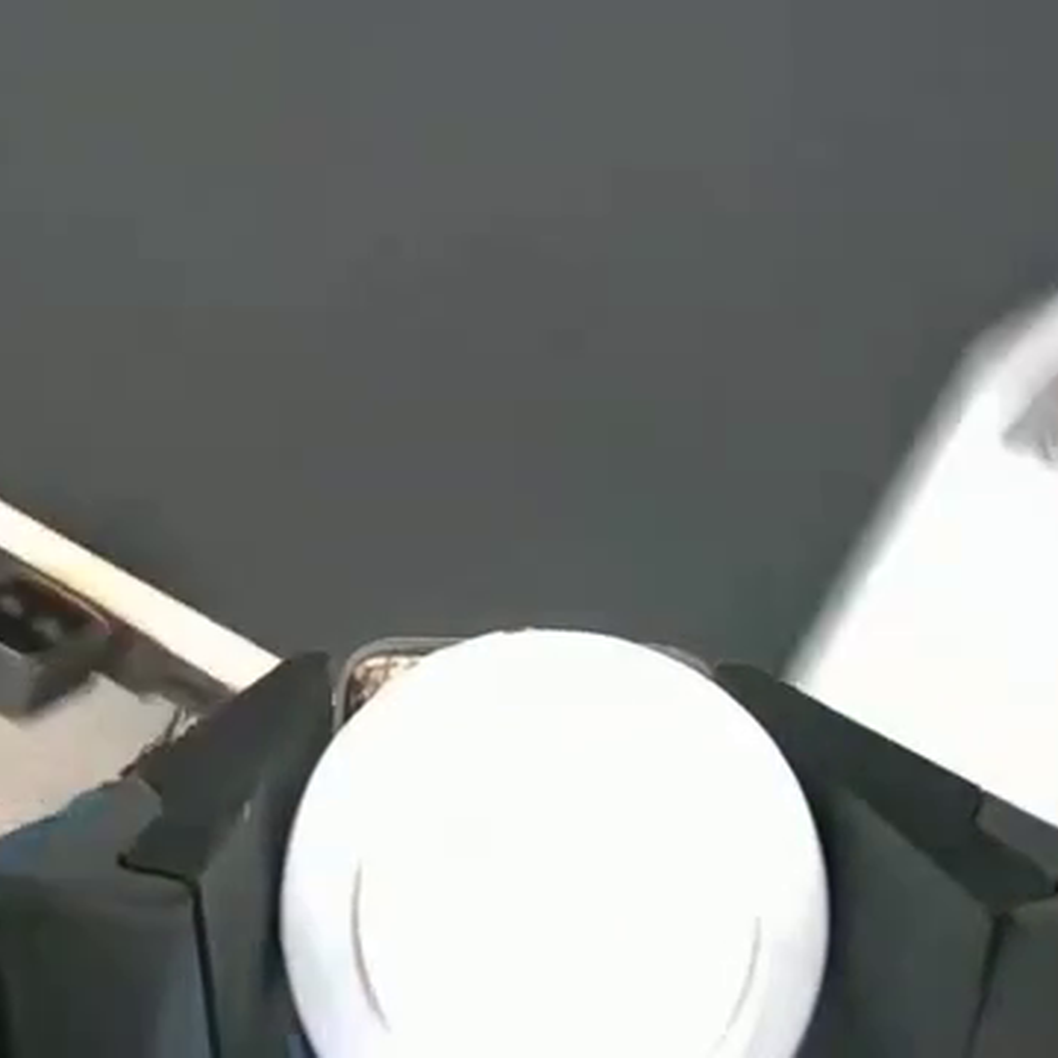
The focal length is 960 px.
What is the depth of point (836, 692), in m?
0.30
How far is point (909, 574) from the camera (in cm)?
28.9
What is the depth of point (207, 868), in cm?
6.0
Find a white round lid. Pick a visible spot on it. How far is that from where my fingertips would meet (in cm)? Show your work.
Where the fingertips would meet: pixel (539, 697), depth ≈ 10.9 cm
White round lid: pixel (551, 891), depth ≈ 8.1 cm
Forward = object depth - fingertip depth = 8.1 - 10.9 = -2.8 cm
Right of the fingertips ≈ -0.2 cm
Down from the fingertips ≈ 1.2 cm
Distance = √(forward² + right² + down²) = √((-2.8)² + (-0.2)² + 1.2²) = 3.1 cm
